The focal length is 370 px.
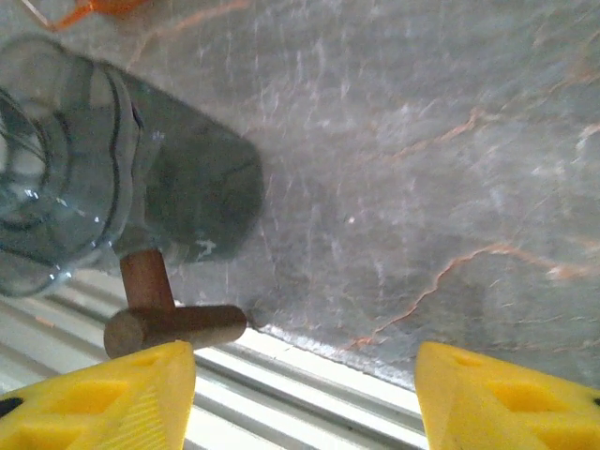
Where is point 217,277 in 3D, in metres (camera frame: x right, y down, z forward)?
(-0.052, 0.034, 0.221)

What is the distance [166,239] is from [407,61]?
0.494 feet

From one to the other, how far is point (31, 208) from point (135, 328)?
0.176 feet

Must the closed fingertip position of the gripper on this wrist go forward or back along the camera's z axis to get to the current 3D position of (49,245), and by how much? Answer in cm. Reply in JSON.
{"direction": "forward", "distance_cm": 3.2}

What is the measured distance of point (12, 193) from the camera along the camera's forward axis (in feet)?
0.385

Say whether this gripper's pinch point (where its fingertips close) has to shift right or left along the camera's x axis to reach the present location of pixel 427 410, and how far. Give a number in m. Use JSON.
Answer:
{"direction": "right", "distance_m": 0.029}

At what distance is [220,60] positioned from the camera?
0.230m

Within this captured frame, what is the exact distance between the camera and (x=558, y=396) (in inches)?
2.54

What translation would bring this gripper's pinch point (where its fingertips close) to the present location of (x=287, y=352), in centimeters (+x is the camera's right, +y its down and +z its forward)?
(-0.9, 3.7, 10.8)

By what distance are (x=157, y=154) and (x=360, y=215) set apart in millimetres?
105

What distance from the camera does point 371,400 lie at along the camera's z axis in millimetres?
184

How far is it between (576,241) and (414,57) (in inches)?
4.64

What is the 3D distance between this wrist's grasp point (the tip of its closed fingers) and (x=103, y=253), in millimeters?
84

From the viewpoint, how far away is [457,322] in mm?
176

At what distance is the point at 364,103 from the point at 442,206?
6.9cm

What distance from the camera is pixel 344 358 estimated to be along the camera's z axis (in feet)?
0.633

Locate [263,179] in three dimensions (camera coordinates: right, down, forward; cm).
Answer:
(-2.3, -2.5, 21.5)

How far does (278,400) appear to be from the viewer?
0.658ft

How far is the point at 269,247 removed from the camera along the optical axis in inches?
8.31

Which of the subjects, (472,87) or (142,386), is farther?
(472,87)

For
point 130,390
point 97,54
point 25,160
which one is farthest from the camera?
point 97,54

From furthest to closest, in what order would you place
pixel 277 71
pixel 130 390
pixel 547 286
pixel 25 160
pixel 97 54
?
1. pixel 97 54
2. pixel 277 71
3. pixel 547 286
4. pixel 25 160
5. pixel 130 390

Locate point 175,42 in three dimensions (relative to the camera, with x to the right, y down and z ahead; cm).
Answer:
(-8.5, -12.0, 24.2)

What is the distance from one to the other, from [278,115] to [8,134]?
13.4cm

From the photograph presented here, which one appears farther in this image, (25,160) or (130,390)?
(25,160)

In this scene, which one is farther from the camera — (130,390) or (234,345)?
(234,345)

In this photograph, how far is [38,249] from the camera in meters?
0.126
